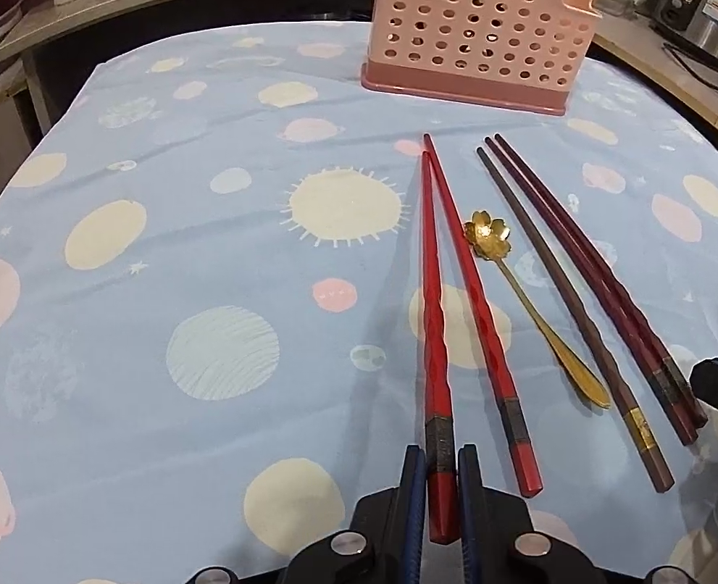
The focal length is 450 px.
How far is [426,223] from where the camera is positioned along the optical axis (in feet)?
0.769

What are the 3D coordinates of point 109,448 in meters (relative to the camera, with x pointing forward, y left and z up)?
(0.148, 0.101, -0.056)

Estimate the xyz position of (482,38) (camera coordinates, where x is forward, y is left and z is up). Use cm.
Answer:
(30.3, -8.7, 20.3)

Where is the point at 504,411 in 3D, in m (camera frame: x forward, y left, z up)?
(0.164, -0.056, -0.047)

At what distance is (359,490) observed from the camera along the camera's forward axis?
145mm

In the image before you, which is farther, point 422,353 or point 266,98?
point 266,98

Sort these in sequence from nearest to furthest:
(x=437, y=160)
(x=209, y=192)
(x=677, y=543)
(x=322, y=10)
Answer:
(x=677, y=543) → (x=209, y=192) → (x=437, y=160) → (x=322, y=10)

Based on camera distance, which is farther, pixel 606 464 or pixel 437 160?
pixel 437 160

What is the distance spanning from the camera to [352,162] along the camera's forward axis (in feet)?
0.877

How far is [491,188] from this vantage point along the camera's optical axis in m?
0.262

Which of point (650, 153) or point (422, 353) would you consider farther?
point (650, 153)

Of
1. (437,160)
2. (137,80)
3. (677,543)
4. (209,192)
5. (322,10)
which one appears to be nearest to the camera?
(677,543)

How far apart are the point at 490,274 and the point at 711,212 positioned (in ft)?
0.795

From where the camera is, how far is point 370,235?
22.6 centimetres

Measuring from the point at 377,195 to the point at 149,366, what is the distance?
14.9cm

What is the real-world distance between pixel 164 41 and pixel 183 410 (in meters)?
0.467

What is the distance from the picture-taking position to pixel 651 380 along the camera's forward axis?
6.90 inches

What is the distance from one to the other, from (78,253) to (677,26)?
0.965 m

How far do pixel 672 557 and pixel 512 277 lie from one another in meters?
0.154

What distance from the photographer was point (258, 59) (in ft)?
1.236

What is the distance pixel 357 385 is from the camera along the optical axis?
0.172 m

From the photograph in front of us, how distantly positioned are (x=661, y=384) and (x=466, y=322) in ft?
0.330

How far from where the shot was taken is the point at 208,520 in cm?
13.5
